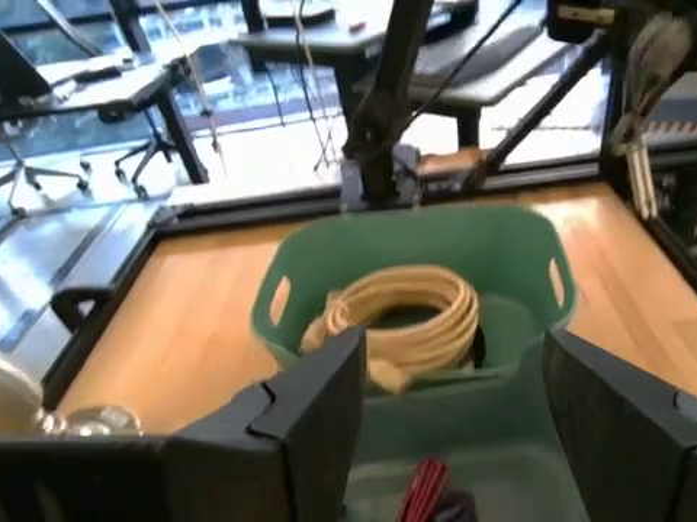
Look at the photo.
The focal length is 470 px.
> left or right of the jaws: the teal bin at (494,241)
right
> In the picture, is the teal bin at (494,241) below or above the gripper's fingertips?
above
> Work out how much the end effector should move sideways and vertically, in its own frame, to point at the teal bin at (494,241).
8.3 centimeters right / 9.8 centimeters down
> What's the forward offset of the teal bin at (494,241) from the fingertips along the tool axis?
40.3 centimeters
